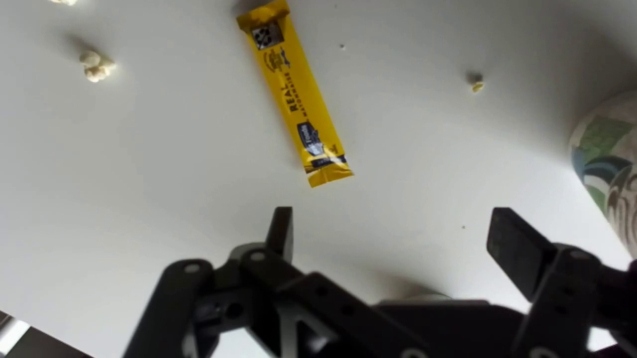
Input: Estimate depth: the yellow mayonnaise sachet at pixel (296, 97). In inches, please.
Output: The camera sees the yellow mayonnaise sachet at pixel (296, 97) at a depth of 7.8 in.
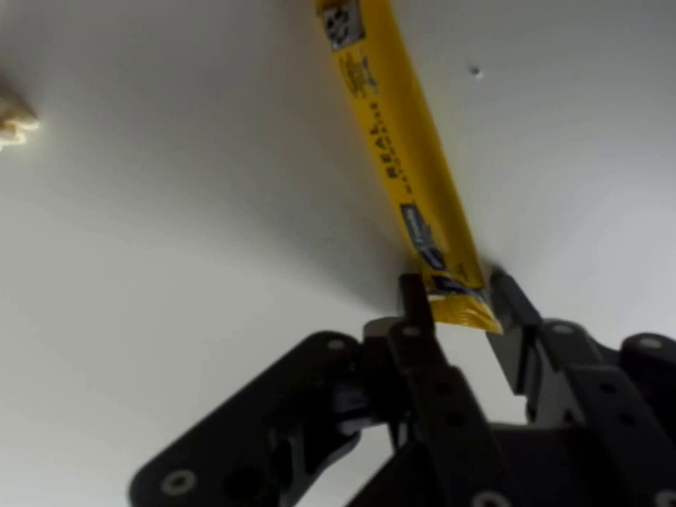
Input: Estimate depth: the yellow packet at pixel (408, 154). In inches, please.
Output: The camera sees the yellow packet at pixel (408, 154) at a depth of 5.4 in.
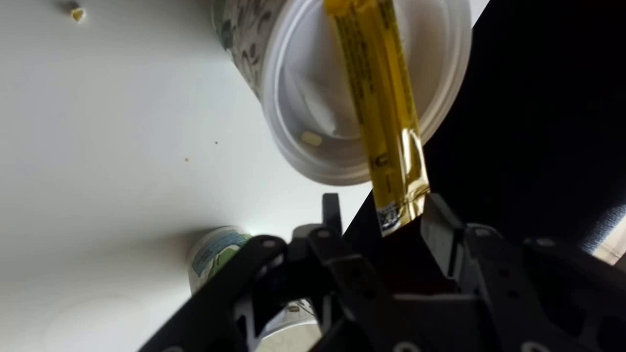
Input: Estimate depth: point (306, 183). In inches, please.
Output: The camera sees point (306, 183) at a depth of 12.2 in.
